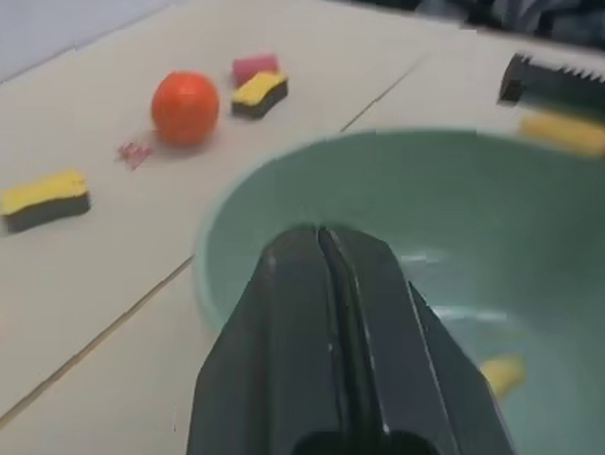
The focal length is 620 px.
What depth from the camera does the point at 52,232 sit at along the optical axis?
44.5 centimetres

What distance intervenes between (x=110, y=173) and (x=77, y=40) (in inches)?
12.31

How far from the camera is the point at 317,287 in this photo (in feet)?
0.23

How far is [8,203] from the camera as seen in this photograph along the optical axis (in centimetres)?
43.8

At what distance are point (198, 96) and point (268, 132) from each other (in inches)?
3.32

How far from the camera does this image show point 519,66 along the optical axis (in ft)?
0.67

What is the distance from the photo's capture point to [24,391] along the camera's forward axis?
0.34 m

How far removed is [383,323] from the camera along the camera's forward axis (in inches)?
2.65

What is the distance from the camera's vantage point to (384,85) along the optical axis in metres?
0.66

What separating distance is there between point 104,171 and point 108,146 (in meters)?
0.04

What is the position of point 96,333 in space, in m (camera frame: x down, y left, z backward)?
(0.064, 0.124, -0.370)

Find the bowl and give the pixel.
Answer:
(558, 251)

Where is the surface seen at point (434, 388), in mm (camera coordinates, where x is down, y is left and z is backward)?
(16, -13, -62)

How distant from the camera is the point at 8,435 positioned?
317mm

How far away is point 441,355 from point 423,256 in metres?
0.17
